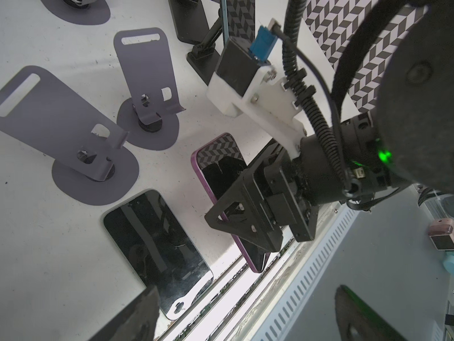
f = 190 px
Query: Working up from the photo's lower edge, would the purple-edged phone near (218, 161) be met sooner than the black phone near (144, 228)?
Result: no
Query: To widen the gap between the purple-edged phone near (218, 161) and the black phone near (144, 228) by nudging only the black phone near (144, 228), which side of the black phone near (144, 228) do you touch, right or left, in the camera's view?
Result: right
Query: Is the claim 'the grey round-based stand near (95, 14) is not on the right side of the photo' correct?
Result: yes
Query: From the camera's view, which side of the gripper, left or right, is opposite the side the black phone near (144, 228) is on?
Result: right
